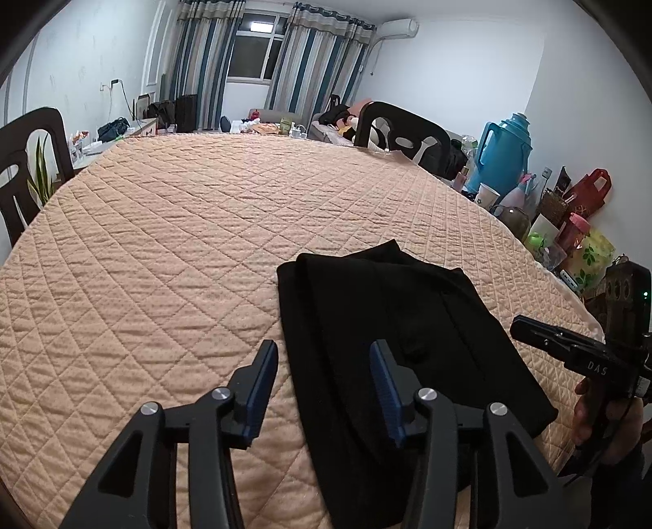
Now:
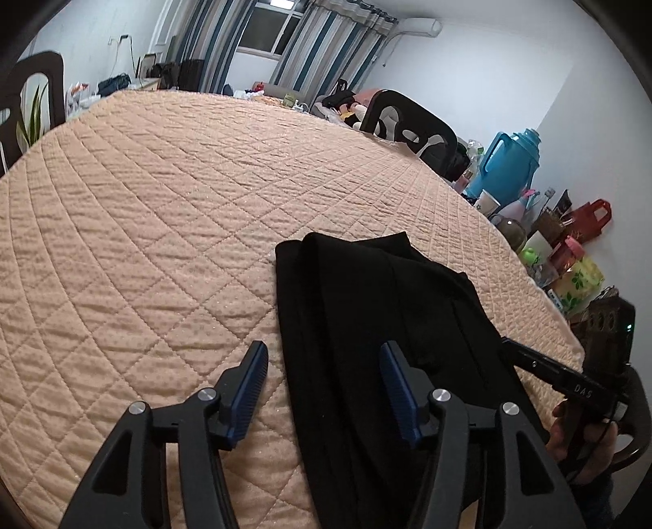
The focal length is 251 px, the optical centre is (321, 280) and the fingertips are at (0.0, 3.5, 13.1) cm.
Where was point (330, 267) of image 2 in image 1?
[320, 282]
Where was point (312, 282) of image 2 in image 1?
[306, 296]
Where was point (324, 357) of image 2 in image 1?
[319, 355]
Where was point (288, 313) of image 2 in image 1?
[289, 324]
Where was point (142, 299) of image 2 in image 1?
[171, 322]
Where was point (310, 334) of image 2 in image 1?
[307, 337]
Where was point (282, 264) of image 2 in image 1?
[282, 284]
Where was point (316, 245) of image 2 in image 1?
[306, 265]
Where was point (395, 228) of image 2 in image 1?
[389, 237]
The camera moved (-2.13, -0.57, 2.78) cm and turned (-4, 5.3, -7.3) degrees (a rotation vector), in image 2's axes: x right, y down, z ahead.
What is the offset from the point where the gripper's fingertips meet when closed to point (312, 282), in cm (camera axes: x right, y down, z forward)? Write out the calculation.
Same point in image 1: (306, 296)
Lens distortion: small
Without the rotation = (306, 296) rotated by (4, -5.3, 7.3) degrees = (282, 275)
Disparity in x = 282 - 312 = -30 px
Pixels from centre = 282 - 321 = -39 px
Depth = (focal length * move right - pixels from centre * move ahead) / disparity = (251 * (-2.13) - (-39) * 2.78) / (-30) = (-534.63 - (-108.42)) / (-30) = -426.21 / (-30) = 14.2 cm
Right of the camera = (x - centre x) * depth / focal length = (312 - 321) * 14.2 / 251 = -0.5 cm
Down from the camera = (y - centre y) * depth / focal length = (282 - 280) * 14.2 / 251 = 0.1 cm
Offset = (right, down, depth) - fingertips = (-0.5, 0.1, 14.2) - (0.0, 3.5, 13.1) = (-0.5, -3.4, 1.1) cm
Between the fingers? no
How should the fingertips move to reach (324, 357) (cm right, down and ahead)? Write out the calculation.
Same point in image 1: (319, 355)
Lens distortion: small
Without the rotation = (319, 355) rotated by (4, -5.3, 7.3) degrees = (288, 334)
Disparity in x = 288 - 324 = -36 px
Pixels from centre = 288 - 321 = -33 px
Depth = (focal length * move right - pixels from centre * move ahead) / disparity = (251 * (-2.13) - (-33) * 2.78) / (-36) = (-534.63 - (-91.74)) / (-36) = -442.89 / (-36) = 12.3 cm
Right of the camera = (x - centre x) * depth / focal length = (324 - 321) * 12.3 / 251 = 0.1 cm
Down from the camera = (y - centre y) * depth / focal length = (357 - 280) * 12.3 / 251 = 3.8 cm
Offset = (right, down, depth) - fingertips = (0.1, 3.8, 12.3) - (0.0, 3.5, 13.1) = (0.1, 0.3, -0.8) cm
Between the fingers? yes
